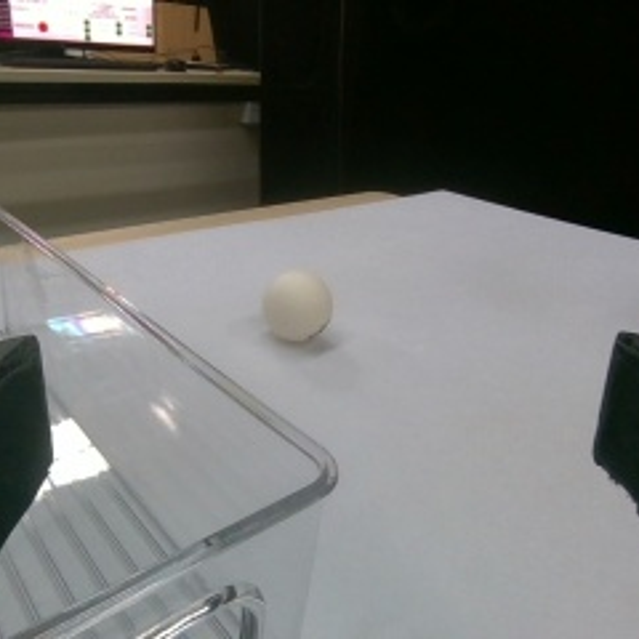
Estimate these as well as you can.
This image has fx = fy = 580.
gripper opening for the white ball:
37 millimeters
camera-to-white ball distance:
313 millimeters
